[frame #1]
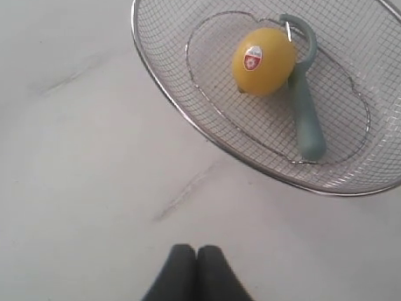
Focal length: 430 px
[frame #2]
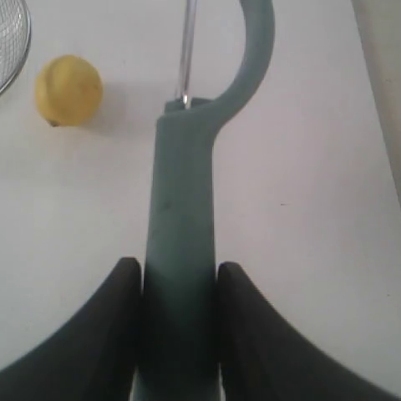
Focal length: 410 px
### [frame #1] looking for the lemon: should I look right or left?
right

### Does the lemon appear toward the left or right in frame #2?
left

